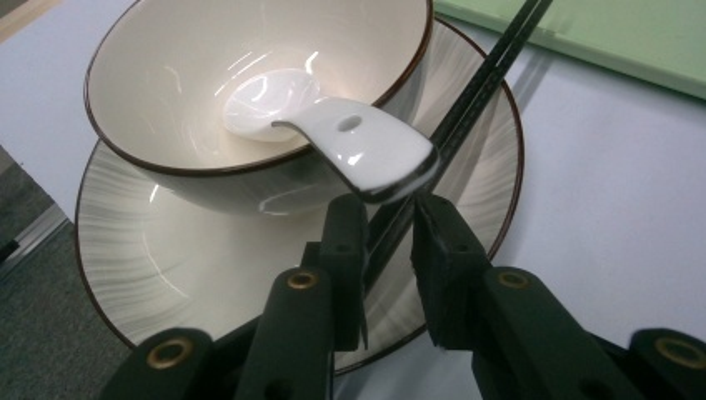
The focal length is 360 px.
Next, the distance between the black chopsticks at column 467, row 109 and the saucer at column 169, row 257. ~14.0 cm
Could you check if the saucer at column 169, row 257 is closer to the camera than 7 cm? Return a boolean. False
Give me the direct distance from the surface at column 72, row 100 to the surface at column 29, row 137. ~3.4 cm
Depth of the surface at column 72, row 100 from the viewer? ~23.0 cm
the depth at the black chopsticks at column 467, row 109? ~14.2 cm
